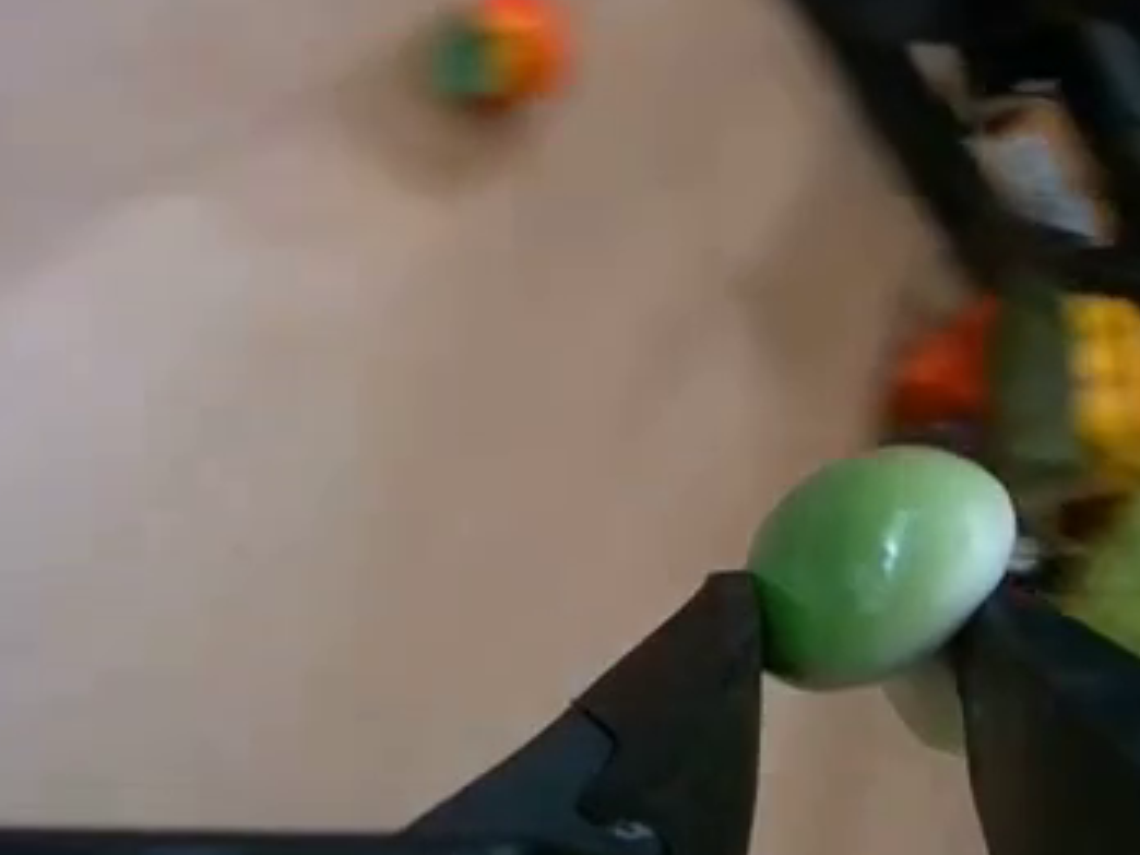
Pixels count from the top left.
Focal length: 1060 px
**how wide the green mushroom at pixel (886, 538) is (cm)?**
2.6 cm

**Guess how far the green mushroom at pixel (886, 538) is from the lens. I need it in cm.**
10.1 cm

